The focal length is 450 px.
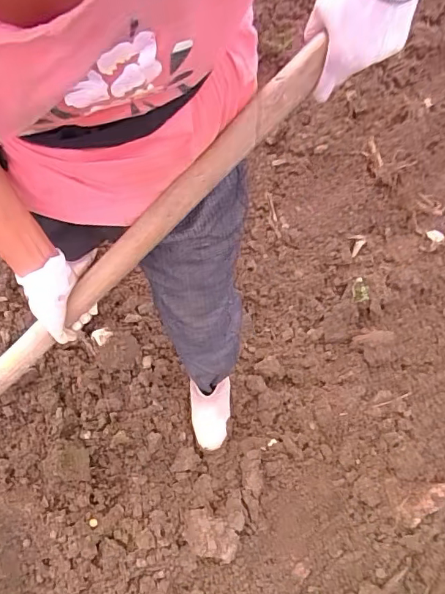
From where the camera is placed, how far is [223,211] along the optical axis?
60.3cm

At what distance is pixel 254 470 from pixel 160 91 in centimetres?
92.0

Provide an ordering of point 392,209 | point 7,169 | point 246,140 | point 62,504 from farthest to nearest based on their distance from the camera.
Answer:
point 392,209 → point 62,504 → point 246,140 → point 7,169

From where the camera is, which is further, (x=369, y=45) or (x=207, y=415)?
(x=207, y=415)

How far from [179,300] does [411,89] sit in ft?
4.665

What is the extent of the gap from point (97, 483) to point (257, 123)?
2.890ft

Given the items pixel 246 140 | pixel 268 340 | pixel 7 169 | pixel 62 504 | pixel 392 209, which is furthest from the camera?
pixel 392 209

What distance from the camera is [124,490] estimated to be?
1040 millimetres

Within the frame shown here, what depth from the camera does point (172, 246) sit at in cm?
61.8

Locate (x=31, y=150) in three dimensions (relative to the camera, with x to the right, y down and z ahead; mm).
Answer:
(-173, -121, 420)

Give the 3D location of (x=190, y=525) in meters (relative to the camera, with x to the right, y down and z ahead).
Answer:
(-0.075, 0.536, 0.950)

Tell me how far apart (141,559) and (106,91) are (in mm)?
978

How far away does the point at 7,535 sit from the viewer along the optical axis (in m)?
0.917

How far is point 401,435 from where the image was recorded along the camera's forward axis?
1.120 meters

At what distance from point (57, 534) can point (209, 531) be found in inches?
14.25

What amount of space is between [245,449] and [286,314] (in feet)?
1.322

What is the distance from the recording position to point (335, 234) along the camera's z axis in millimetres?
1432

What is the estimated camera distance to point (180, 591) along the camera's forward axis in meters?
0.912

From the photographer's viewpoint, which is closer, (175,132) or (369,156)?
(175,132)

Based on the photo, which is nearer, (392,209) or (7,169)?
(7,169)

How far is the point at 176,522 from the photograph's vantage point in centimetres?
97.5

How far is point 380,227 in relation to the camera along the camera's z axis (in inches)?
57.77

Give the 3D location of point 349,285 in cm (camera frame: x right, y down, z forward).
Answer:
(32.7, 0.0, 132.4)
